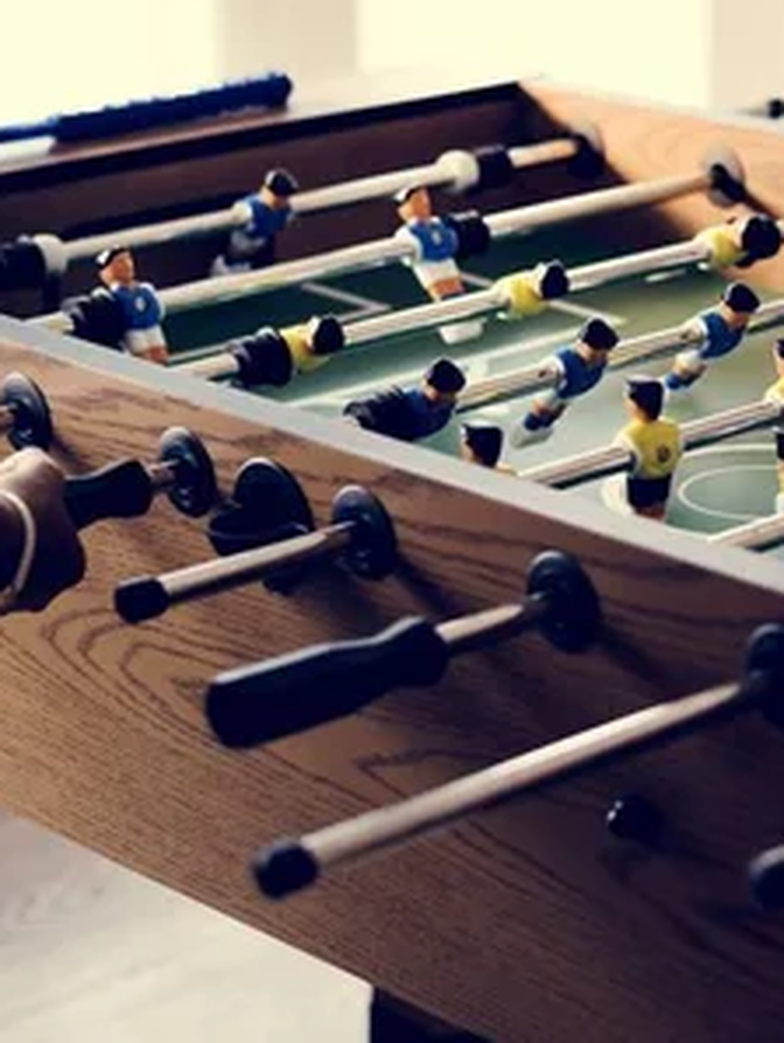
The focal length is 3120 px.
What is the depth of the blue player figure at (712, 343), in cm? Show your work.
Endpoints: (664, 380), (757, 294)
True span ≈ 8.8 cm
Span in the image = sqrt((757 - 664)^2 + (380 - 294)^2) = 127 px
Depth = focal length * true span / span in the image = 3120 * 8.8 / 127 = 216.2 cm
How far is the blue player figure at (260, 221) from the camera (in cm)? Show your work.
Endpoints: (279, 168), (228, 273)
True span ≈ 9.0 cm
Span in the image = sqrt((279 - 228)^2 + (273 - 168)^2) = 117 px
Depth = focal length * true span / span in the image = 3120 * 9.0 / 117 = 240.0 cm
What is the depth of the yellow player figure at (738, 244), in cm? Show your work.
Endpoints: (702, 256), (779, 227)
True span ≈ 6.3 cm
Span in the image = sqrt((779 - 702)^2 + (256 - 227)^2) = 82 px
Depth = focal length * true span / span in the image = 3120 * 6.3 / 82 = 239.7 cm
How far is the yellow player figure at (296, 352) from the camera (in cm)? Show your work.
Endpoints: (235, 380), (338, 319)
True span ≈ 8.2 cm
Span in the image = sqrt((338 - 235)^2 + (380 - 319)^2) = 120 px
Depth = focal length * true span / span in the image = 3120 * 8.2 / 120 = 213.2 cm
